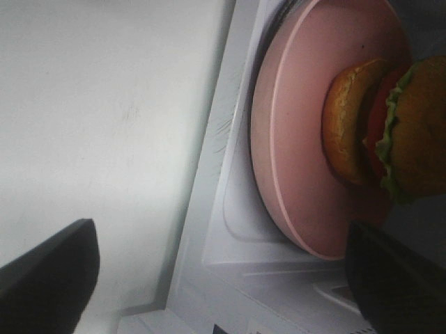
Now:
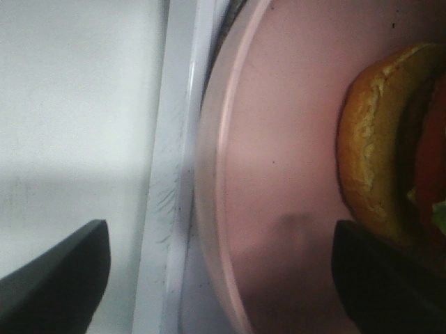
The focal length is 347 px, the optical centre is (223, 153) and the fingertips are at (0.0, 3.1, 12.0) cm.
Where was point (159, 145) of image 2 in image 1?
[220, 95]
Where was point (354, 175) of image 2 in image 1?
[332, 129]
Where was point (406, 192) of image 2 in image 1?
[362, 139]
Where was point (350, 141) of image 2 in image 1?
[332, 108]
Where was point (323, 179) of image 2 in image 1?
[312, 131]
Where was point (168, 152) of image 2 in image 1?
[227, 99]
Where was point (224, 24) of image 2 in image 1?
[275, 20]
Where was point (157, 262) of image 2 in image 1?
[213, 164]
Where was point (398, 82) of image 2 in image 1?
[362, 77]
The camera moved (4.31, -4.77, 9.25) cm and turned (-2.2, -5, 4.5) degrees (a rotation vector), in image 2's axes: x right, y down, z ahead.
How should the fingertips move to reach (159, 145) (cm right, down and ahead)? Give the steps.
Match in image 1: (220, 95)
Lens distortion: small
Without the rotation = (220, 95) rotated by (2.2, 5, -4.5) degrees = (245, 80)
Parallax in x = 245 - 159 = 86 px
Pixels from centre = 245 - 223 = 22 px
Depth = (focal length * move right - pixels from centre * move ahead) / parallax = (347 * 4.31 - 22 * 9.25) / 86 = (1495.57 - 203.5) / 86 = 1292.07 / 86 = 15.0 cm
Right of the camera = (x - centre x) * depth / focal length = (159 - 223) * 15.0 / 347 = -2.8 cm
Down from the camera = (y - centre y) * depth / focal length = (145 - 153) * 15.0 / 347 = -0.3 cm
From the fingertips = (right, down, depth) - fingertips = (-2.8, -0.3, 15.0) - (0.0, 3.1, 12.0) = (-2.8, -3.4, 3.0) cm
If I closed now, would that point be between the fingertips? no
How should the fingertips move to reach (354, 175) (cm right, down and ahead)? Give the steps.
Match in image 1: (332, 129)
Lens distortion: small
Without the rotation = (332, 129) rotated by (2.2, 5, -4.5) degrees = (364, 105)
Parallax in y = 105 - 175 = -70 px
Pixels from centre = 105 - 153 = -48 px
Depth = (focal length * move down - pixels from centre * move ahead) / parallax = (347 * (-4.77) - (-48) * 9.25) / (-70) = (-1655.19 - (-444)) / (-70) = -1211.19 / (-70) = 17.3 cm
Right of the camera = (x - centre x) * depth / focal length = (354 - 223) * 17.3 / 347 = 6.5 cm
Down from the camera = (y - centre y) * depth / focal length = (175 - 153) * 17.3 / 347 = 1.1 cm
From the fingertips = (right, down, depth) - fingertips = (6.5, 1.1, 17.3) - (0.0, 3.1, 12.0) = (6.5, -2.0, 5.3) cm
If I closed now, would that point be between the fingertips? no
